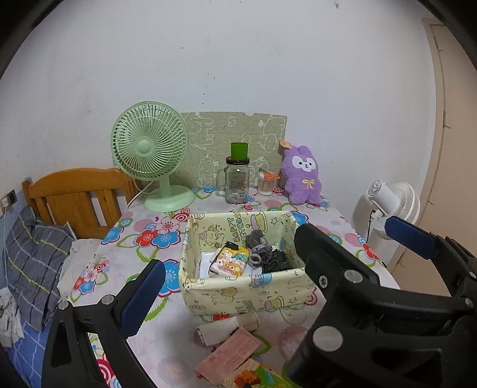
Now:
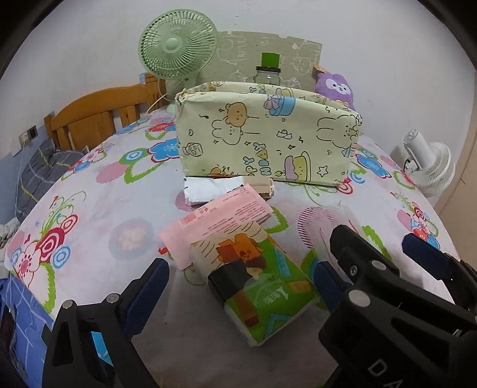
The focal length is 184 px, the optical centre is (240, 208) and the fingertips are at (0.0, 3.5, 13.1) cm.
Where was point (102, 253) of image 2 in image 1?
[157, 382]
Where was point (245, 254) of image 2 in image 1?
[249, 380]
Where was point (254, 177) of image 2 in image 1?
[244, 316]
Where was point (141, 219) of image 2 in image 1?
[174, 357]
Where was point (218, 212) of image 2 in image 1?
[228, 352]
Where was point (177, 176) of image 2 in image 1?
[185, 315]
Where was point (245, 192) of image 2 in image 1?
[241, 334]
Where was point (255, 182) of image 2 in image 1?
[246, 322]
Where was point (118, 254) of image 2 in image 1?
[169, 381]
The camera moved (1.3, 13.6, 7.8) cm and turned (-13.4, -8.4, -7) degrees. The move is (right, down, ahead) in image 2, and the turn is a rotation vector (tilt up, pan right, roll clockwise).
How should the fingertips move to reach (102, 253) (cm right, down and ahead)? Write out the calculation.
Match in image 1: (157, 382)
Lens distortion: too large to triangulate
Estimated depth ≈ 12.5 cm
Right of the camera ≈ -12.2 cm
Down from the camera ≈ 4.0 cm
Offset = (right, down, depth) - fingertips = (-12.2, 4.0, 12.5) - (0.0, 3.5, 13.1) = (-12.2, 0.5, -0.6) cm
Would closing now pinch that exact spot? no
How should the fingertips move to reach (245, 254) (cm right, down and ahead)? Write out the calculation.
Match in image 1: (249, 380)
Lens distortion: too large to triangulate
Estimated depth ≈ 11.1 cm
Right of the camera = (x - centre x) × depth / focal length = (245 - 240) × 11.1 / 184 = 0.3 cm
Down from the camera = (y - centre y) × depth / focal length = (254 - 208) × 11.1 / 184 = 2.8 cm
Offset = (right, down, depth) - fingertips = (0.3, 2.8, 11.1) - (0.0, 3.5, 13.1) = (0.3, -0.7, -2.0) cm
Would closing now pinch that exact spot? maybe
